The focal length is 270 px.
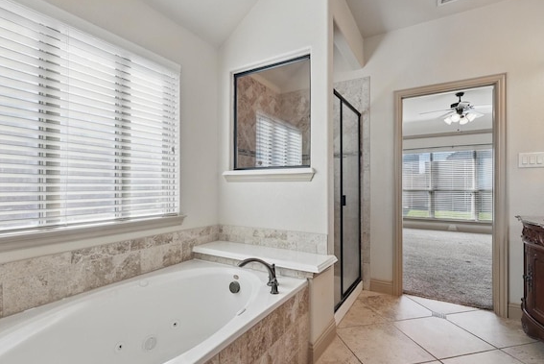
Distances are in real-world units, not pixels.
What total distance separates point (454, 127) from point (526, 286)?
4.91 metres

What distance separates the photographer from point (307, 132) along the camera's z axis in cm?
201

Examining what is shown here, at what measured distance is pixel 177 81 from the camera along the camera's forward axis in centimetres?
210

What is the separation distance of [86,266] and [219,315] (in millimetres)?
854

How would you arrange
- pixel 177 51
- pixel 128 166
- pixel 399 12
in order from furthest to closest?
1. pixel 399 12
2. pixel 177 51
3. pixel 128 166

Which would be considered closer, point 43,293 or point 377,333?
point 43,293

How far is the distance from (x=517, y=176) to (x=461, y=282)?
1.40m

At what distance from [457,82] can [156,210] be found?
2.82 meters

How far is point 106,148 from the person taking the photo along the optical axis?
1.66 meters

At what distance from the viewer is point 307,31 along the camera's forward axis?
2.02 meters

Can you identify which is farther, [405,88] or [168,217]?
[405,88]

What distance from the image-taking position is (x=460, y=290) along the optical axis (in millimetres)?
2753

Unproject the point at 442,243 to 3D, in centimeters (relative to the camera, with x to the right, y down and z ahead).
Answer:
(318, 114, 493)

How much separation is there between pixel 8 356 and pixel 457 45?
3636mm

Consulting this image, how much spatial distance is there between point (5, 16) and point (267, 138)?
161 cm

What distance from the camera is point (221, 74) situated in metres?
2.46

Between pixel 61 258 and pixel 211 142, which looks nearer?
pixel 61 258

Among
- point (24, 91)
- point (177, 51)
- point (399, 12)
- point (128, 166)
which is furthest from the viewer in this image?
point (399, 12)

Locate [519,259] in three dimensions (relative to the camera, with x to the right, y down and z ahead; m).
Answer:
(2.06, 0.65, 2.20)

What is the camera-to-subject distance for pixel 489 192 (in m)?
6.00

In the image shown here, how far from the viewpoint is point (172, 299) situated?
174 centimetres

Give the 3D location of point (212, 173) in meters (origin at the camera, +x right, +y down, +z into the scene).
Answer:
(-0.53, -0.08, 2.41)

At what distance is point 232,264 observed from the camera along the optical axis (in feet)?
6.58
